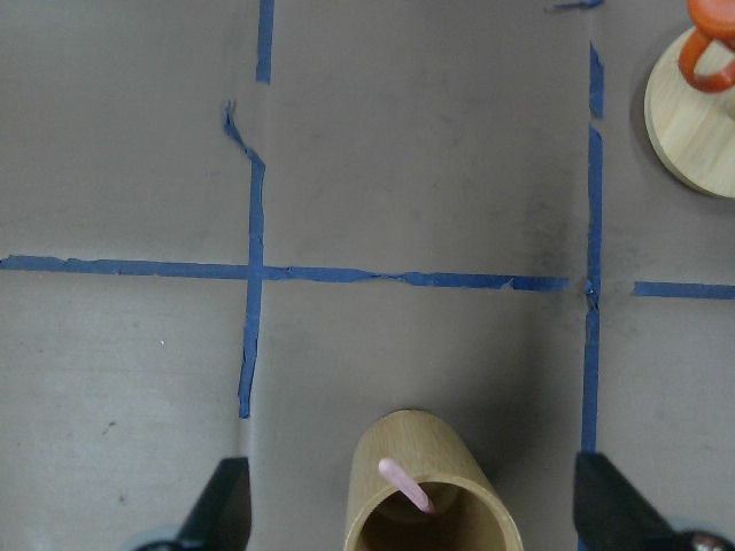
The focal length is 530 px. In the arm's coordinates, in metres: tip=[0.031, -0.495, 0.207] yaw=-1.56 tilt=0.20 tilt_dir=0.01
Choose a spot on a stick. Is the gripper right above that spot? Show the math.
Stick: pixel (403, 482)
Going straight down, the gripper lands at: (389, 392)
Error right in the image ≈ 0.002 m
Error up in the image ≈ -0.026 m
Image right, in the arm's axes = (cos(yaw), sin(yaw)) = (cos(-1.56), sin(-1.56)) = (0.011, -1.000)
Image up, in the arm's axes = (-sin(yaw), cos(yaw)) = (1.000, 0.011)
Move = error right · image right + error up · image up = 0.002 · (0.011, -1.000) + (-0.026) · (1.000, 0.011) = (-0.026, -0.002) m
New position = tip + move = (0.031, -0.495) + (-0.026, -0.002) = (0.005, -0.497) m
Distance to move = √((-0.026)² + (-0.002)²) = 0.026 m
Lined up (within 0.02 m)? 0.026 ≥ 0.02, so no
